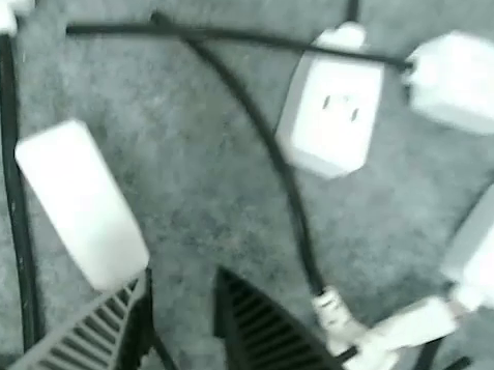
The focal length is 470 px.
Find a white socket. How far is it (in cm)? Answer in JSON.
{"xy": [83, 204], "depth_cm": 14.8}
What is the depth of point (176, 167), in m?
0.169
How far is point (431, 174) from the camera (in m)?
0.192
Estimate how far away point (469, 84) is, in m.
0.177
